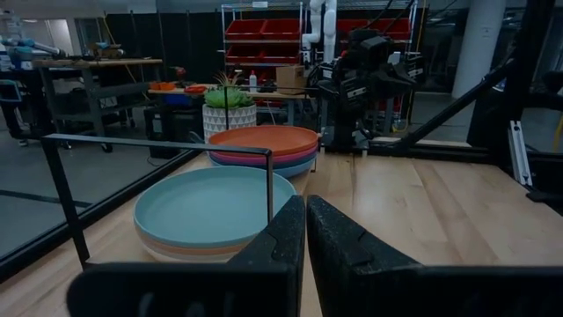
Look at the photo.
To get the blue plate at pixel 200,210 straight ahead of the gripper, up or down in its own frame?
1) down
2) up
1
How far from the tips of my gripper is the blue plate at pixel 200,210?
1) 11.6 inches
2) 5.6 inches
1
